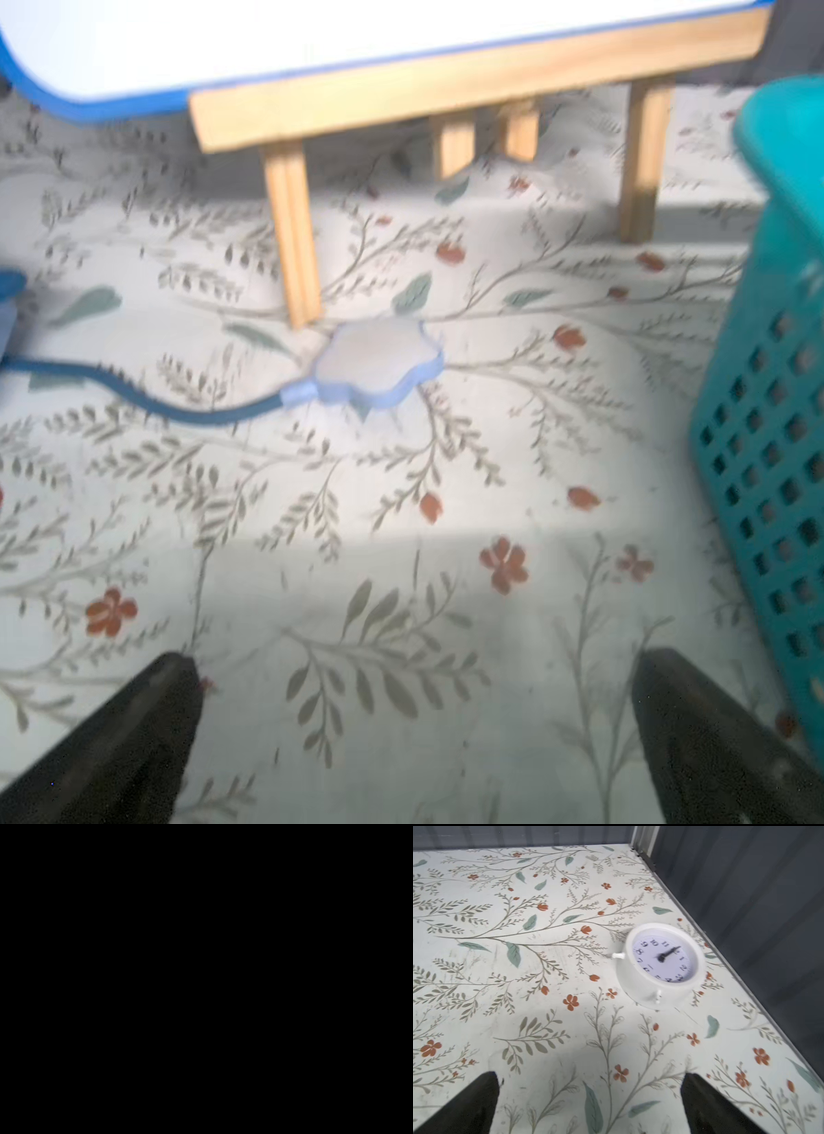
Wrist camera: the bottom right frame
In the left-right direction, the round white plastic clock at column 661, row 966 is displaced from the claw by 0.07 m to the right.
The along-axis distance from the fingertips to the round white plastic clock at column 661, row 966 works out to 0.12 m.
